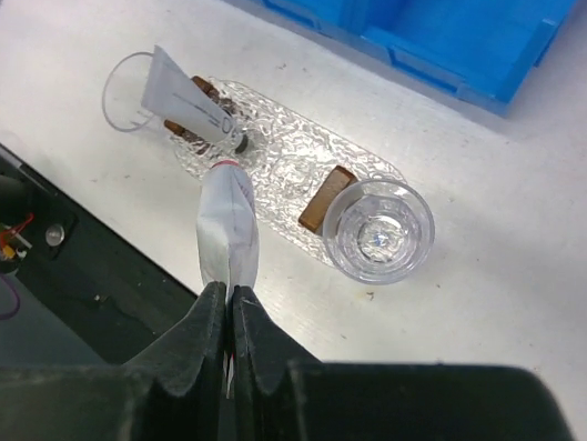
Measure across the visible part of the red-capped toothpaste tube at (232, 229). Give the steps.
Actual size ~ 2.5 cm
Edge pixels: (196, 233), (257, 227)
Size in the image = sqrt((257 - 196)**2 + (233 - 227)**2) = 61 px
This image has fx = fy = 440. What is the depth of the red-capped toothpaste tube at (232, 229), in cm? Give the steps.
Distance from the camera = focal length * actual size / size in the image = 440 * 2.5 / 61 = 18.0 cm
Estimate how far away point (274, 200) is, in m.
0.469
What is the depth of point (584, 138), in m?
0.369
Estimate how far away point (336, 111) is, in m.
0.453
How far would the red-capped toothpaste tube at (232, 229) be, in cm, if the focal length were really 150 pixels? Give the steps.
Distance from the camera = focal length * actual size / size in the image = 150 * 2.5 / 61 = 6.1 cm
